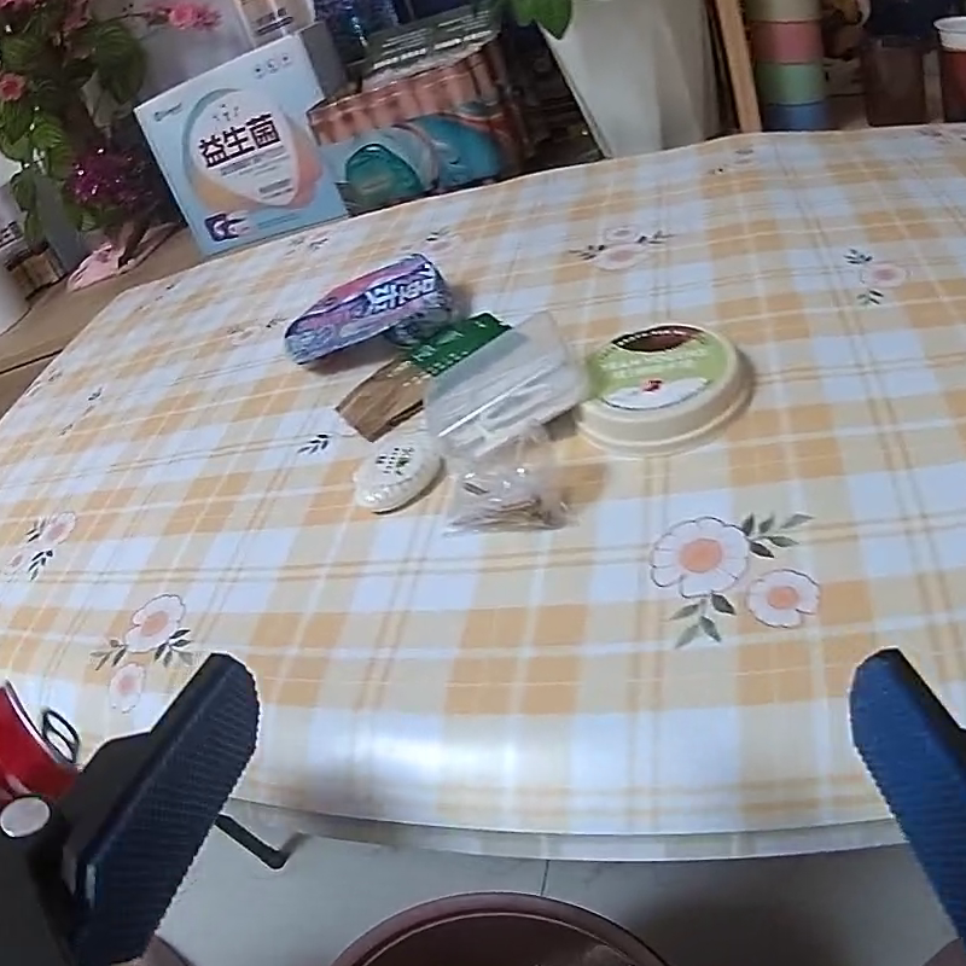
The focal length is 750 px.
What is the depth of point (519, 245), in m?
0.55
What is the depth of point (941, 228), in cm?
42.5
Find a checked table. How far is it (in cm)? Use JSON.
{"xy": [918, 431], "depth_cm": 30.0}
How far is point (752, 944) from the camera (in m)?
0.55
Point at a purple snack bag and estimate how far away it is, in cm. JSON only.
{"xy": [376, 310], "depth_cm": 47.5}
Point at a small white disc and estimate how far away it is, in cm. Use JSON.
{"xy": [395, 477], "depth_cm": 34.6}
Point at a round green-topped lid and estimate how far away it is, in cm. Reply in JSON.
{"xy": [663, 389], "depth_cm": 33.8}
